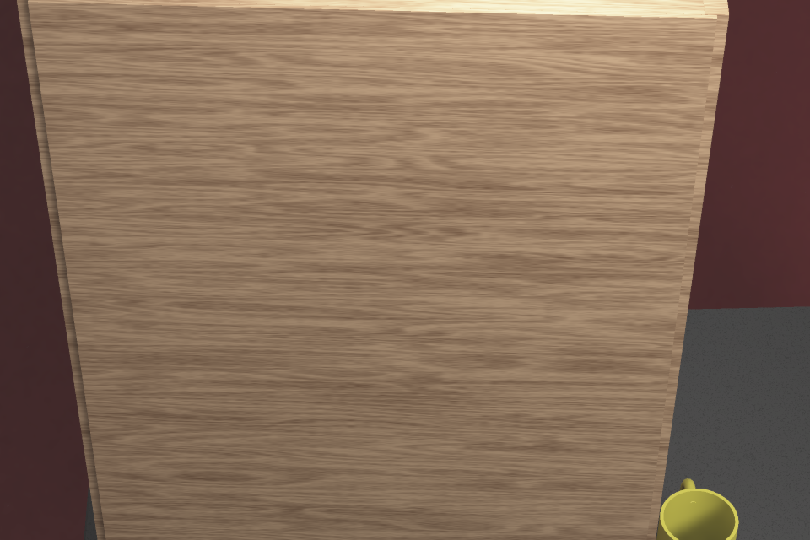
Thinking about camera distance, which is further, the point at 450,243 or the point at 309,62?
the point at 450,243

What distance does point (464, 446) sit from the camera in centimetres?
178.6

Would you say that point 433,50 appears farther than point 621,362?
No

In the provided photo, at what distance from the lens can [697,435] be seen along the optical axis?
2.086 metres

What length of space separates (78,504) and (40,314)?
0.363 metres

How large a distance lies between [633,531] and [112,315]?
500 millimetres

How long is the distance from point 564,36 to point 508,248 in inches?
8.14

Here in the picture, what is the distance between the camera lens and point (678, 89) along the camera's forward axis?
1511 millimetres

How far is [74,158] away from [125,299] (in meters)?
0.149

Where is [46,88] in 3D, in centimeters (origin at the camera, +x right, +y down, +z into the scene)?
(-25.7, -13.0, 152.9)

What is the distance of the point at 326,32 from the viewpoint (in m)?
1.486

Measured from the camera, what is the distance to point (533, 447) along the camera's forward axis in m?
1.784

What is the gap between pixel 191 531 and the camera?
1875mm

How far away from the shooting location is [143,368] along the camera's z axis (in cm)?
173.1

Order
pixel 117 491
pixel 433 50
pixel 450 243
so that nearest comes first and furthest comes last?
pixel 433 50
pixel 450 243
pixel 117 491

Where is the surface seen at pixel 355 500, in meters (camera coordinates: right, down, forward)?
(-0.043, 0.199, 1.839)

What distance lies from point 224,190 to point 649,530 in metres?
0.524

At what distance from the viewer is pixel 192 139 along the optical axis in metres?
1.558

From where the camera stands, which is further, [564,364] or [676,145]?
[564,364]

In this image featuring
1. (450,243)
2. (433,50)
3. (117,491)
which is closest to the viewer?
(433,50)

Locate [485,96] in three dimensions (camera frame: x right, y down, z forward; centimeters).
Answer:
(5.7, -12.4, 152.2)

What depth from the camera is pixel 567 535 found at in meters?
1.863

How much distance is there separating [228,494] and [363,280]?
28.9 centimetres
